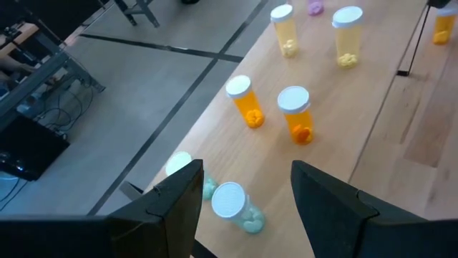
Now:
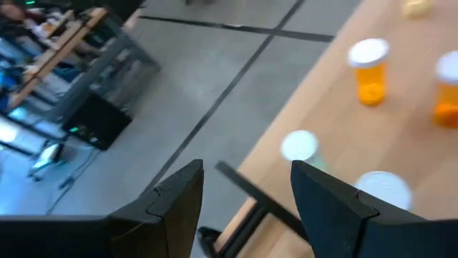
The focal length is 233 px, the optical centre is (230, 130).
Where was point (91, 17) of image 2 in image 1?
[19, 33]
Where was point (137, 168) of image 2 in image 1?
[74, 197]
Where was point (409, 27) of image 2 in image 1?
[285, 64]
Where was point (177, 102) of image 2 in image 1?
[121, 124]
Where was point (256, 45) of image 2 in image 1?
[201, 68]
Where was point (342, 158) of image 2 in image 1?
[229, 172]
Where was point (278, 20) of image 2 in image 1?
[222, 45]
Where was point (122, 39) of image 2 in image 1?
[58, 57]
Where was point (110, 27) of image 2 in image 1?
[43, 44]
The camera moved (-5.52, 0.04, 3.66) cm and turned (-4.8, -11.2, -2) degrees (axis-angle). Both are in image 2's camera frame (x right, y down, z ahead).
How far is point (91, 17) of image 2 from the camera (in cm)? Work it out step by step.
Match in image 1: (19, 33)
Lens distortion: small
Corrected for the turn = (19, 33) rotated by (4.8, 11.2, 2) degrees = (88, 19)
Shift in x = 88 - 91 = -3 px, too small to triangulate
Depth ≈ 229.0 cm
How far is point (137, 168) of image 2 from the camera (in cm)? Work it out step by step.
Match in image 1: (74, 197)
Lens distortion: small
Corrected for the turn = (74, 197) rotated by (4.8, 11.2, 2) degrees = (133, 167)
Shift in x = 133 - 137 = -4 px, too small to triangulate
Depth ≈ 202.2 cm
